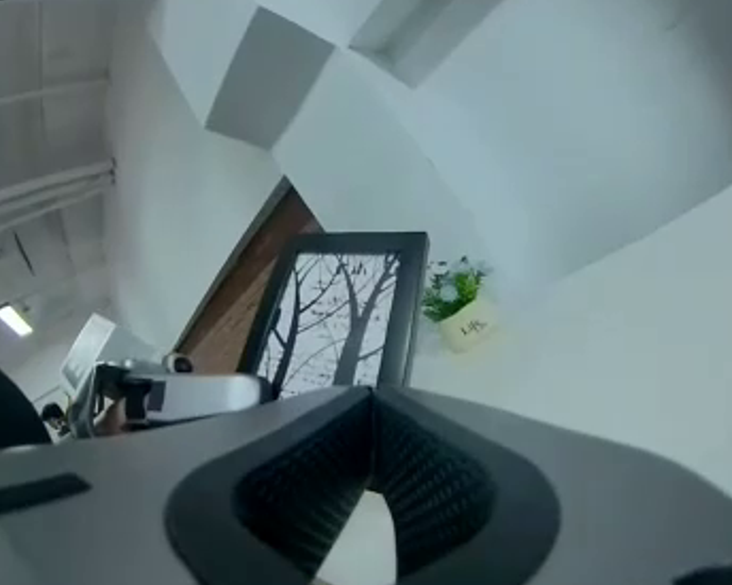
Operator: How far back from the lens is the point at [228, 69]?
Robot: 63.7 cm
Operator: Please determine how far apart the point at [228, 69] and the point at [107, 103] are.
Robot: 200.9 cm
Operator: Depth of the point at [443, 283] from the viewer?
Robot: 61.5 cm
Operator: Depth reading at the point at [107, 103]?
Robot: 170.4 cm
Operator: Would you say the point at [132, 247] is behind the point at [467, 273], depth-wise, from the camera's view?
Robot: yes
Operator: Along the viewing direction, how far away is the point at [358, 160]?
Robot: 73.6 cm
